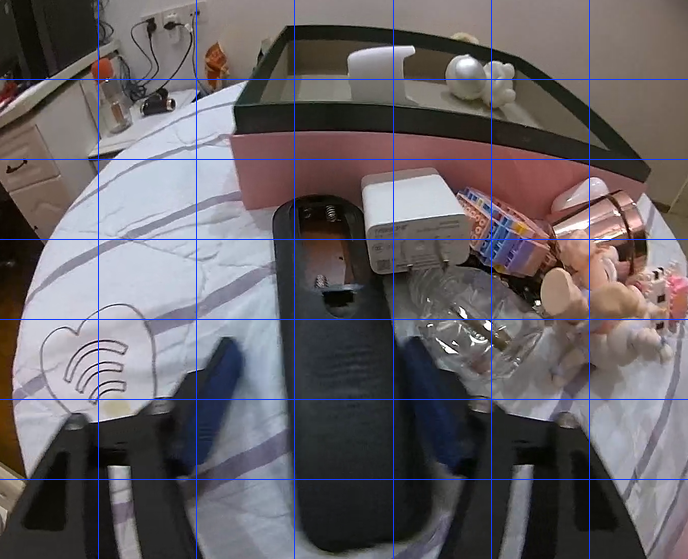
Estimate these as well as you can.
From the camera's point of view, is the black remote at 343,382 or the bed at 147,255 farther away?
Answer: The bed
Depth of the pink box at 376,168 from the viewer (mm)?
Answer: 141 mm
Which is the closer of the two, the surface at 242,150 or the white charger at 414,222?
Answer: The white charger at 414,222
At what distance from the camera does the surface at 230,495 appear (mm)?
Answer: 80 mm
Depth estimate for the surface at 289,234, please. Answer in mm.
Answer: 129 mm
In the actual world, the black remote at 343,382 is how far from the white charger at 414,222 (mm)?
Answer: 59 mm
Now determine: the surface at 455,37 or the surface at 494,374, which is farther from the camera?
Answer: The surface at 455,37
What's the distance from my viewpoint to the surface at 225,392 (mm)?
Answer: 93 mm
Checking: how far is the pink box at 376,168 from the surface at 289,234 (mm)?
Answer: 52 mm
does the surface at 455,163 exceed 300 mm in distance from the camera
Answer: No
